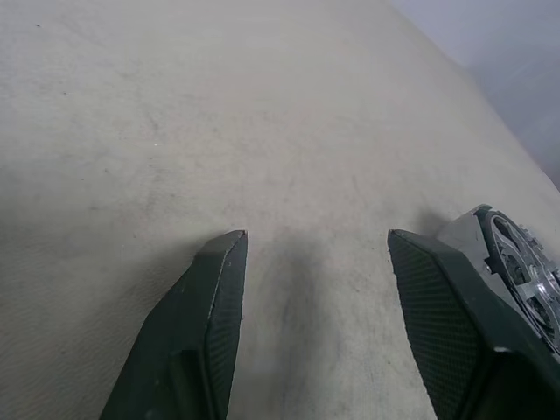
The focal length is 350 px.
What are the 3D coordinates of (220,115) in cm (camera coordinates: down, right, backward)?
(-4.1, -2.5, -14.6)

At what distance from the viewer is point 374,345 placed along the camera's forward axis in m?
0.12

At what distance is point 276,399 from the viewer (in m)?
0.09

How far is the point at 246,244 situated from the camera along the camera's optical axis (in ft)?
0.36

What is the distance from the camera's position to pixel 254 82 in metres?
0.18

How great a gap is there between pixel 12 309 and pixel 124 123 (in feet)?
0.22

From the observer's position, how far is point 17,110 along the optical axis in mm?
96

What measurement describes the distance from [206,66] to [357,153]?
96mm

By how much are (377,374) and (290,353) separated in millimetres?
36

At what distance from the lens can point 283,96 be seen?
0.616ft

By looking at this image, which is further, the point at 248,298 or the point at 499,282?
the point at 499,282

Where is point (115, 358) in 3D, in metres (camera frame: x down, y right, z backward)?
(0.032, -0.036, -0.075)

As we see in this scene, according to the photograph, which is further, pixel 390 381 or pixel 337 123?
pixel 337 123

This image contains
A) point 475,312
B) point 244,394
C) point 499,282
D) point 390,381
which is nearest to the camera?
point 475,312

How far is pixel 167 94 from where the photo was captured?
0.13m

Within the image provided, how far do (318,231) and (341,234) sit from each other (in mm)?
13

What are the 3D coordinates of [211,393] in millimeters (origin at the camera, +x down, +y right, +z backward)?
(35, -13, -66)

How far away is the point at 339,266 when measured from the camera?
0.445 ft

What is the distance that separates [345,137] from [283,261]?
10.9cm

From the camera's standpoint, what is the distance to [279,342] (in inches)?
3.99

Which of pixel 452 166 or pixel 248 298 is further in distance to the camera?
pixel 452 166

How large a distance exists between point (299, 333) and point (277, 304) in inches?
0.45

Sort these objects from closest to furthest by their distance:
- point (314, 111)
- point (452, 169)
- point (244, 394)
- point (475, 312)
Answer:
point (475, 312)
point (244, 394)
point (314, 111)
point (452, 169)
